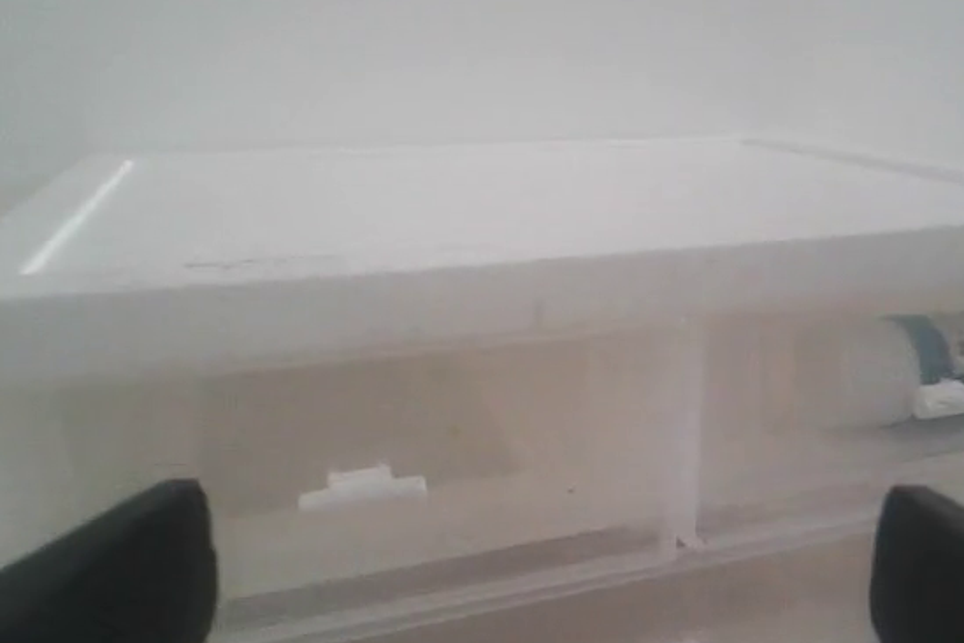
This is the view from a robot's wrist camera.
[INFO] distance camera to the bottle at [940, 366]: 0.292 meters
[INFO] sideways move to the bottle at [940, 366]: Right: 0.126 meters
